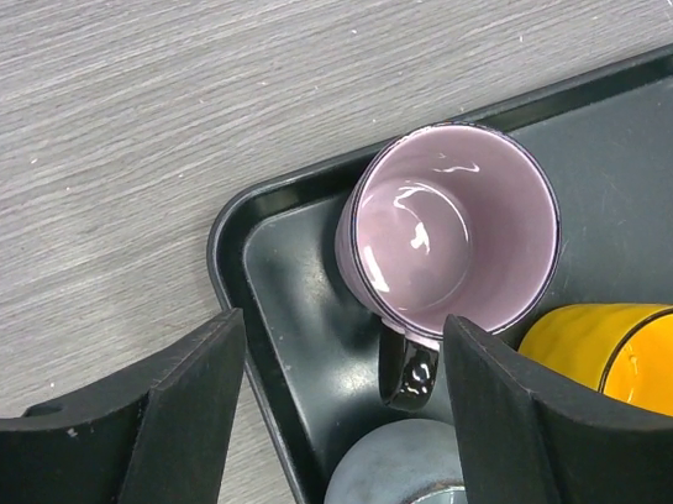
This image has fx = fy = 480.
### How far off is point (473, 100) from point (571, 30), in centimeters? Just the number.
8.1

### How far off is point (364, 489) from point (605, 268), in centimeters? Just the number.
20.0

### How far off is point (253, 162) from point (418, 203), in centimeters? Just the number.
9.4

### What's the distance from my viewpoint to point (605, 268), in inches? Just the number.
11.4

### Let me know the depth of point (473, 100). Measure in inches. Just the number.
11.3

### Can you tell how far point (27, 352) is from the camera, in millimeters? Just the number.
251

